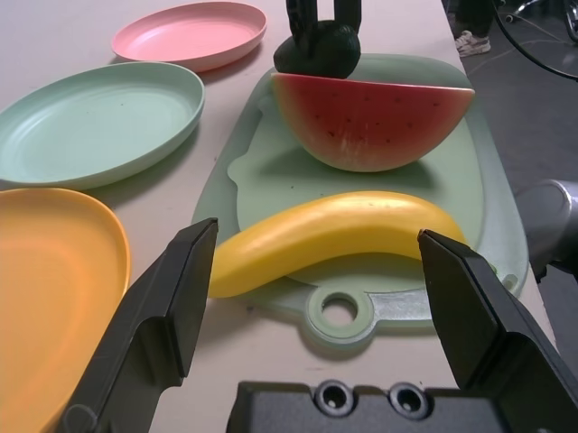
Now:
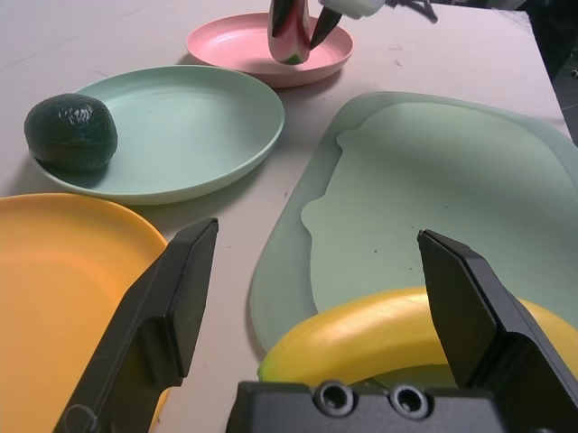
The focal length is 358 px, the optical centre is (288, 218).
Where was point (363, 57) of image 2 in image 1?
[279, 30]
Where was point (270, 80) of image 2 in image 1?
[194, 65]
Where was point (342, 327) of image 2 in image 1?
[251, 237]
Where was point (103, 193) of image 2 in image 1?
[50, 181]
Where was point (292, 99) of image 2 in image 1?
[216, 79]
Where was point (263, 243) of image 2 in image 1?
[197, 199]
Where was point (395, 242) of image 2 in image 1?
[309, 177]
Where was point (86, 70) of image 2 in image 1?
[20, 87]
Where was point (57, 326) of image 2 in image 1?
[28, 293]
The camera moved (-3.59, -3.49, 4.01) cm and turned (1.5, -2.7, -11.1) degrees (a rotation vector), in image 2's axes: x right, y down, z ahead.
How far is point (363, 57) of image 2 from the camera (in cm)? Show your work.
Same point in image 1: (279, 30)
Lens distortion: small
With the camera's turn undone = (279, 30) rotated by (-1.5, 2.7, 11.1) degrees = (331, 45)
Disparity in x = 331 - 363 = -32 px
Pixels from centre = 331 - 288 = 43 px
Depth = (focal length × move right - pixels from centre × move ahead) / disparity = (358 × (-3.59) - 43 × 4.01) / (-32) = (-1285.22 - 172.43) / (-32) = -1457.65 / (-32) = 45.6 cm
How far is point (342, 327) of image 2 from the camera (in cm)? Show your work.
Same point in image 1: (251, 237)
Lens distortion: small
With the camera's turn undone = (251, 237) rotated by (-1.5, 2.7, 11.1) degrees = (264, 240)
Disparity in y = 240 - 327 = -87 px
Pixels from centre = 240 - 218 = 22 px
Depth = (focal length × move down - pixels from centre × move ahead) / disparity = (358 × (-3.49) - 22 × 4.01) / (-87) = (-1249.42 - 88.22) / (-87) = -1337.64 / (-87) = 15.4 cm
